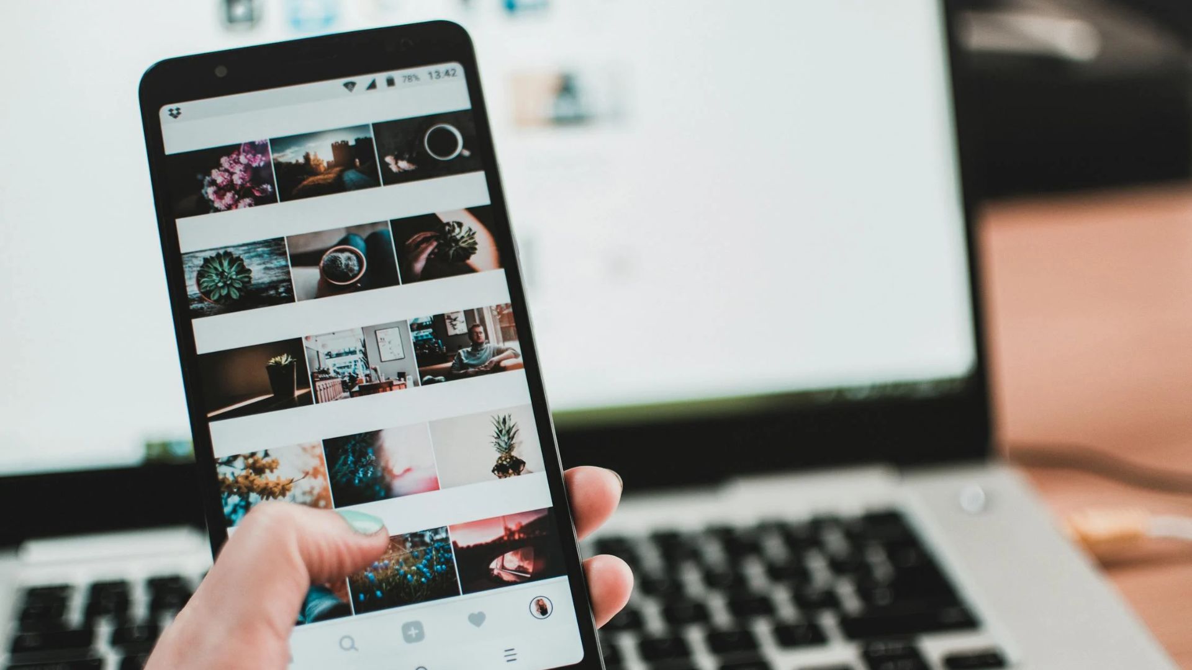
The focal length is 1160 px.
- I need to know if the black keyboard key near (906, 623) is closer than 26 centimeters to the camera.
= No.
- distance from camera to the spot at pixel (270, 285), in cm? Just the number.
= 35.6
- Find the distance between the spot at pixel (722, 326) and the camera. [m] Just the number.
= 0.458
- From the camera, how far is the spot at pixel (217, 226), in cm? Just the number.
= 35.8
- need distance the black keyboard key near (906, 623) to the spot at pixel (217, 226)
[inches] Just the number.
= 10.2
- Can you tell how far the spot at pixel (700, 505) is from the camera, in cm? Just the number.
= 46.0
